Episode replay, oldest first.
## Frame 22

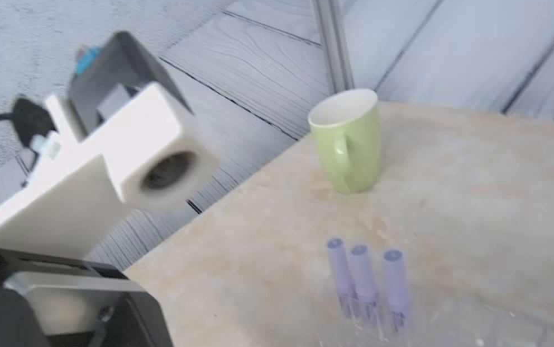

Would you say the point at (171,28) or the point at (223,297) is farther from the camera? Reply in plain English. Of the point at (171,28) and the point at (223,297), the one sitting further away is the point at (171,28).
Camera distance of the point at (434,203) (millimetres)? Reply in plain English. The camera's distance to the point at (434,203) comes out to 462 mm.
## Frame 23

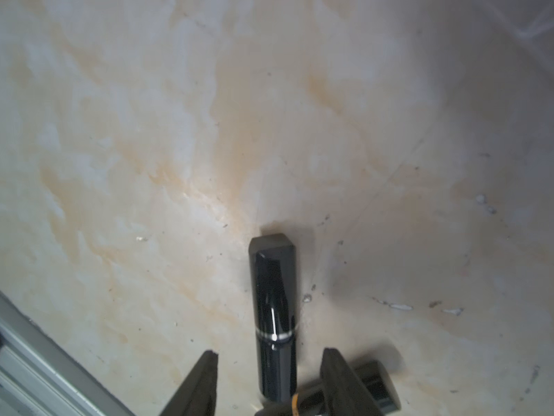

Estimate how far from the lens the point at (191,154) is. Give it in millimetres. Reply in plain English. The z-distance from the camera to the point at (191,154) is 101 mm.
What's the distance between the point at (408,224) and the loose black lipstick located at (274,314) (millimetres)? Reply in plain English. Going straight from the point at (408,224) to the loose black lipstick located at (274,314) covers 65 mm.
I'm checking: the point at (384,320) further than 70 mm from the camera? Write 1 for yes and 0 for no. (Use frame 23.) 1
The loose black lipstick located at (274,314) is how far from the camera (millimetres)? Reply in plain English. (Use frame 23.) The depth of the loose black lipstick located at (274,314) is 95 mm.
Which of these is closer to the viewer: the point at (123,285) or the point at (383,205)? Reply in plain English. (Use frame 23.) Between the point at (123,285) and the point at (383,205), the lens is nearest to the point at (383,205).
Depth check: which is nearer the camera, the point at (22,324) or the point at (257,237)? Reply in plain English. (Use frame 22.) Comparing the point at (22,324) and the point at (257,237), the smaller distance from the camera belongs to the point at (22,324).
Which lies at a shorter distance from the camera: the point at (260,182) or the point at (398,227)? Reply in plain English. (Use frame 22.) Looking at the point at (260,182) and the point at (398,227), the camera sits closer to the point at (398,227).
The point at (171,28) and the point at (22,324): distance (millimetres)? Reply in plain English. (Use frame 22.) Taking depth into account, the point at (171,28) and the point at (22,324) are 562 mm apart.
